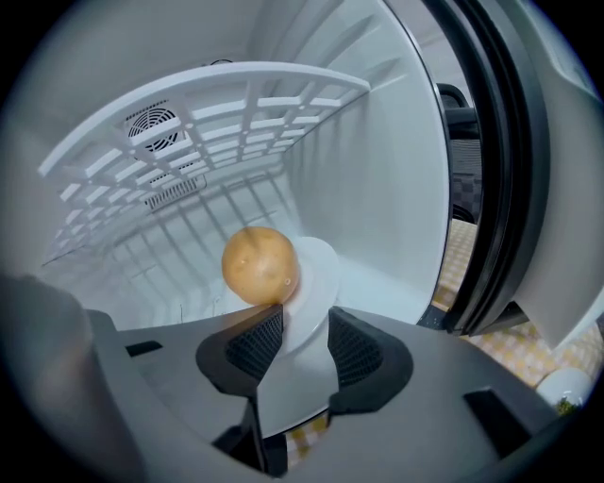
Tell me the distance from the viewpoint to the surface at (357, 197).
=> It's 0.125 metres away.
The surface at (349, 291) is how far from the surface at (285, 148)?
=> That's roughly 0.199 metres.
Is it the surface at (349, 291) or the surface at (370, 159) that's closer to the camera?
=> The surface at (370, 159), by the look of it.
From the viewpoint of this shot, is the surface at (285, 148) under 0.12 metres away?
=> No
